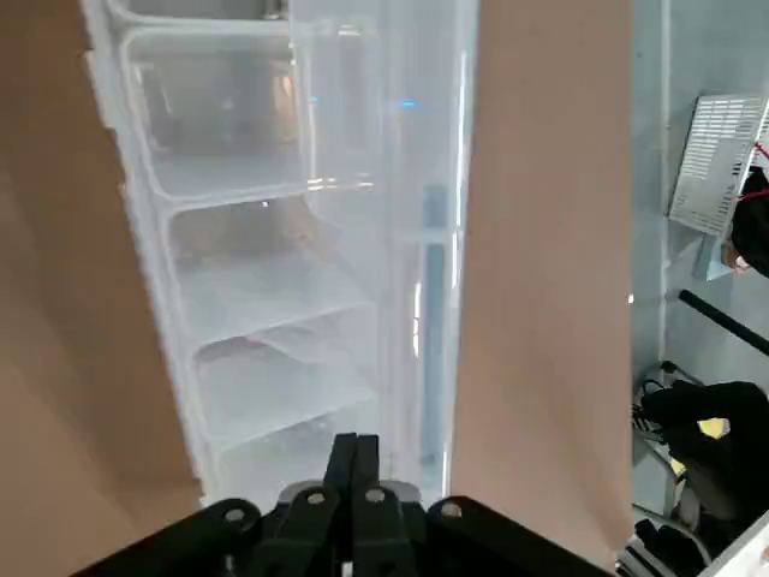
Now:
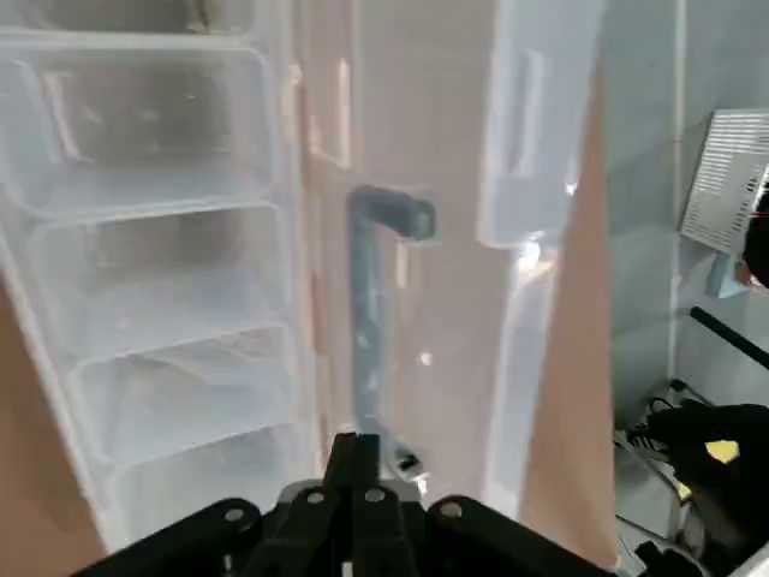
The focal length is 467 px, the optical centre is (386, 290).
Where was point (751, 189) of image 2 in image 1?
[737, 173]
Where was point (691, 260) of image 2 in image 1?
[679, 244]
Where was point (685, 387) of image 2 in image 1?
[675, 369]
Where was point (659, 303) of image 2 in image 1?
[649, 287]
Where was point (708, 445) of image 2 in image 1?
[701, 423]
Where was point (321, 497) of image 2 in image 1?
on the gripper
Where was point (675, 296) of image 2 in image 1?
[665, 280]
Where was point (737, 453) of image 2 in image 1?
[727, 430]
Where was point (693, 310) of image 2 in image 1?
[682, 293]
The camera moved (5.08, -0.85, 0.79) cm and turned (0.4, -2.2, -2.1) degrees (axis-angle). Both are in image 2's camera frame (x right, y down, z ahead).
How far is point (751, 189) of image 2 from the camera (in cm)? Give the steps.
Same point in image 1: (737, 173)
Lens distortion: small
With the camera's turn undone = (737, 173) rotated by (-0.4, 2.2, 2.1) degrees = (769, 187)
Disparity in x = 769 - 751 = 18 px
Pixels from centre = 769 - 386 = 383 px
Depth = (focal length * move right - pixels from centre * move ahead) / disparity = (467 * 5.08 - 383 * 0.79) / 18 = (2372.36 - 302.57) / 18 = 2069.79 / 18 = 115.0 cm
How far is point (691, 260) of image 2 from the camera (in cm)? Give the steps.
Same point in image 1: (679, 244)
Lens distortion: small
With the camera's turn undone = (679, 244) rotated by (-0.4, 2.2, 2.1) degrees = (706, 258)
Disparity in x = 706 - 691 = 15 px
Pixels from centre = 706 - 386 = 320 px
Depth = (focal length * move right - pixels from centre * move ahead) / disparity = (467 * 5.08 - 320 * 0.79) / 15 = (2372.36 - 252.8) / 15 = 2119.56 / 15 = 141.3 cm
